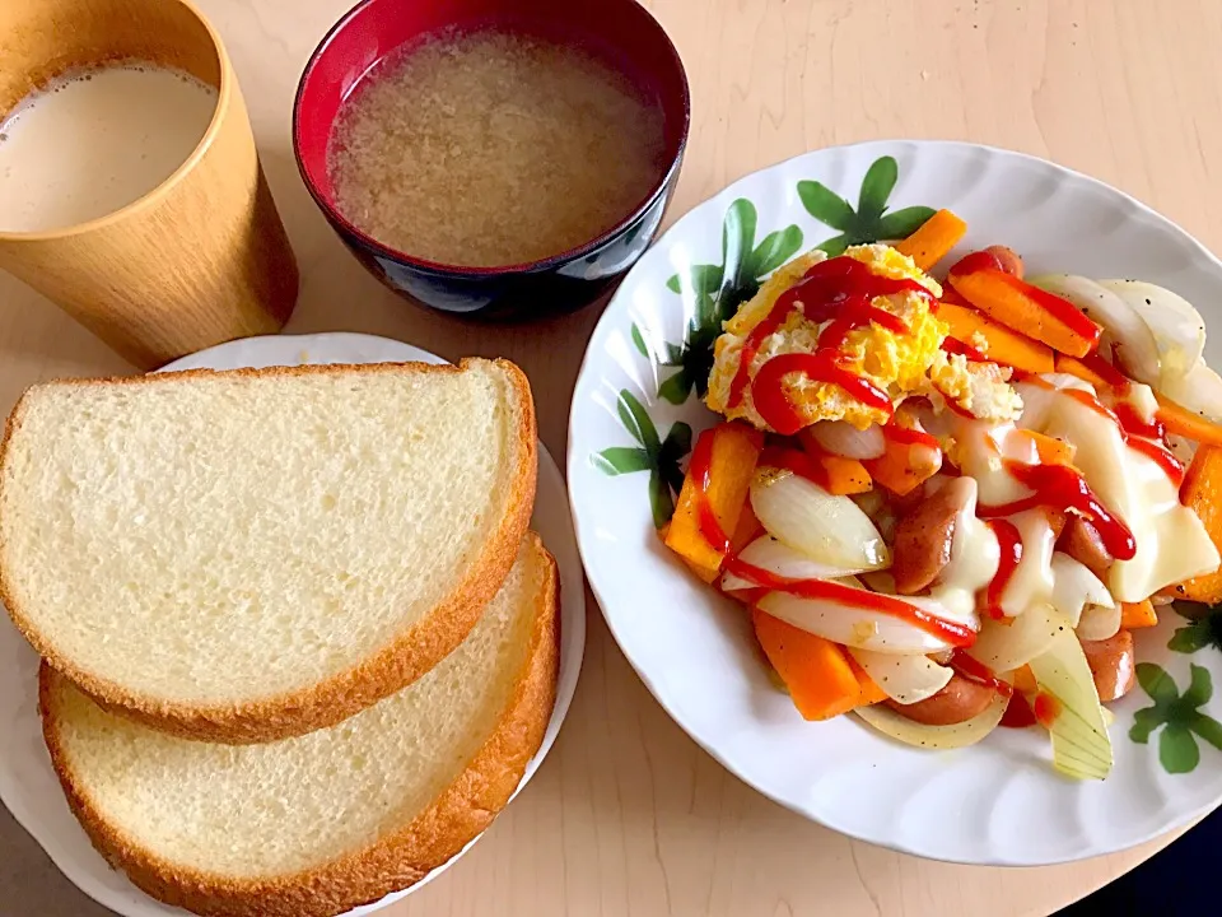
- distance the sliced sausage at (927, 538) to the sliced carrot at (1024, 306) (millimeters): 93
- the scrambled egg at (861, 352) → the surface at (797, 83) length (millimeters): 190
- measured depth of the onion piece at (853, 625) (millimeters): 467
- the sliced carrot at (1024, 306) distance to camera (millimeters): 505
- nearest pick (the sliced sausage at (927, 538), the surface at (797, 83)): sliced sausage at (927, 538)
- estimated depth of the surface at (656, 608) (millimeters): 474
